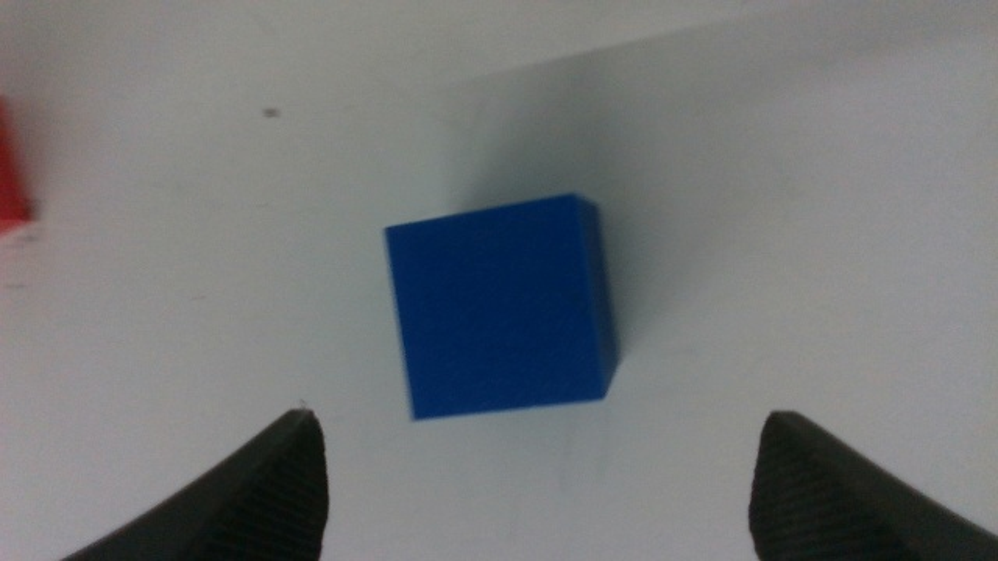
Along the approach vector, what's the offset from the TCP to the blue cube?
69 millimetres.

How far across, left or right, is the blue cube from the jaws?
Left: 8 millimetres.

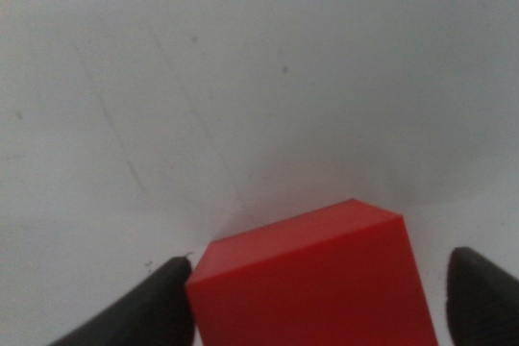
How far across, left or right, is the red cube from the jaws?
Left: 4 millimetres.

